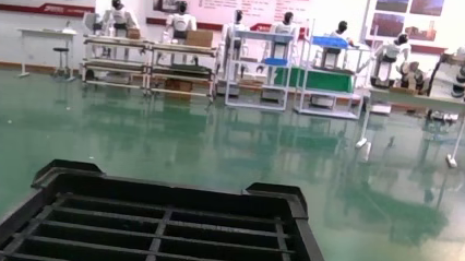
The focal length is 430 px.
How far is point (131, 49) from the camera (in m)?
6.298
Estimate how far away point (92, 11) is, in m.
6.453
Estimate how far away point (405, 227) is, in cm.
276.5
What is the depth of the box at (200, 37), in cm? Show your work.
Real span ≈ 38.2 cm
Edges: (186, 36), (212, 39)
Span in pixels = sqrt((212 - 186)^2 + (39 - 36)^2) = 26 px
Depth = focal length * real span / span in pixels = 430 * 38.2 / 26 = 631.8 cm
